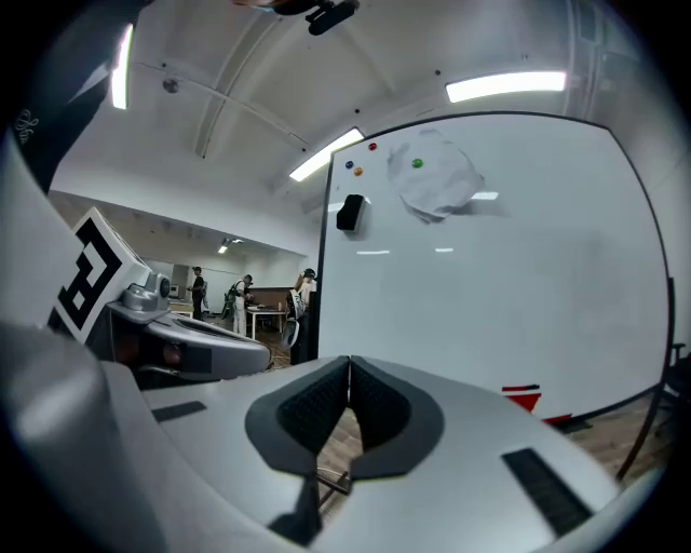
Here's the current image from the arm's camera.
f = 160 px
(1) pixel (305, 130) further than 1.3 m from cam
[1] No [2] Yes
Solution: [2] Yes
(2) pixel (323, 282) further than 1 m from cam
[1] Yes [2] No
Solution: [2] No
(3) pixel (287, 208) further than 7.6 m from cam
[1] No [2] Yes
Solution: [1] No
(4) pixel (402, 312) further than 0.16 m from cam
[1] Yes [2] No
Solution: [1] Yes
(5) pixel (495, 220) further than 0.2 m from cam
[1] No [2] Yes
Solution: [2] Yes
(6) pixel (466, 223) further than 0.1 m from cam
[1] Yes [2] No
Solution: [1] Yes
